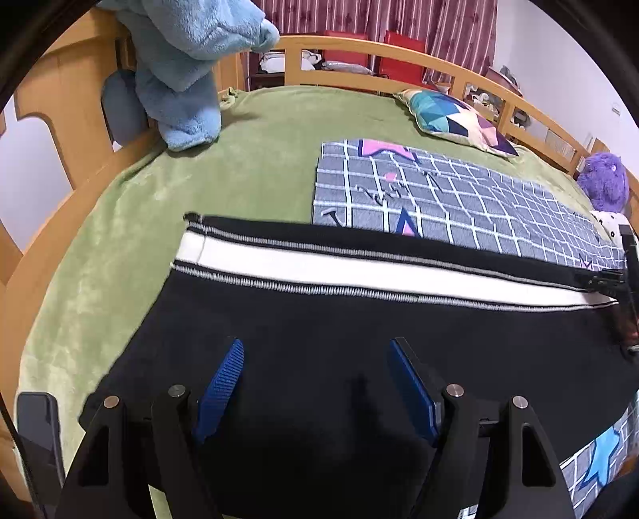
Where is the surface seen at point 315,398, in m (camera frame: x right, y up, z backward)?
(0.000, -0.074, -0.139)

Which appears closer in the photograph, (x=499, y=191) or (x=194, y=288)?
(x=194, y=288)

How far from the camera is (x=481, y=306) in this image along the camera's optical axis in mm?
193

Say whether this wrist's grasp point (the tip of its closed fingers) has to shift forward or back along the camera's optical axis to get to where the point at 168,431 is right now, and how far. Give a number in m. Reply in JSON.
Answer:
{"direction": "back", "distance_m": 0.078}

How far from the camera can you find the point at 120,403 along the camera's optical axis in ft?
0.19

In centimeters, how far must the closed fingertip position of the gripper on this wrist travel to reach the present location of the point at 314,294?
5.6

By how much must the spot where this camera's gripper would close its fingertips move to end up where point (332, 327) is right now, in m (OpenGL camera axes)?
(0.012, 0.001, -0.036)

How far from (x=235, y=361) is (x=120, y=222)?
0.29 meters

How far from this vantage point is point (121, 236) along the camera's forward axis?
0.767ft

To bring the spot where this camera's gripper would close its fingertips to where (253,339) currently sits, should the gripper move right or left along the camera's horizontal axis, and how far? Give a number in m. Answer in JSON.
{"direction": "left", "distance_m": 0.041}

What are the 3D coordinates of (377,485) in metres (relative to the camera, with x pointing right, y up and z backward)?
(0.037, -0.123, -0.104)

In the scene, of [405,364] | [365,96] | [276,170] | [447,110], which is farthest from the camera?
[365,96]

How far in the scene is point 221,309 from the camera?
0.546ft

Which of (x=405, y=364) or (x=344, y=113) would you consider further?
(x=344, y=113)

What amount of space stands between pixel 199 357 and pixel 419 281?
181mm

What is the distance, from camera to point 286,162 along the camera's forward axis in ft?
1.16

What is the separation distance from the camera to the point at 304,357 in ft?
0.51

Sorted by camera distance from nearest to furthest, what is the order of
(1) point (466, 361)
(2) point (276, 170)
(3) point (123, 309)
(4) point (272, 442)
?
(4) point (272, 442)
(1) point (466, 361)
(3) point (123, 309)
(2) point (276, 170)

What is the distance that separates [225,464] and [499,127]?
4.321 ft

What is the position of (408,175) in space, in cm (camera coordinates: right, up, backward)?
(13.7, 15.0, -32.2)

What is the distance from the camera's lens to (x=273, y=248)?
0.20 m

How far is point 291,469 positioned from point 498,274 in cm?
26.6

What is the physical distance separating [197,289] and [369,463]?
0.550 feet

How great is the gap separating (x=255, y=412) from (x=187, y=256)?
0.13 meters

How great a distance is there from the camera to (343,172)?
0.31m

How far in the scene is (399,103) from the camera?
26.53 inches

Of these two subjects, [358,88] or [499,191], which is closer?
[499,191]
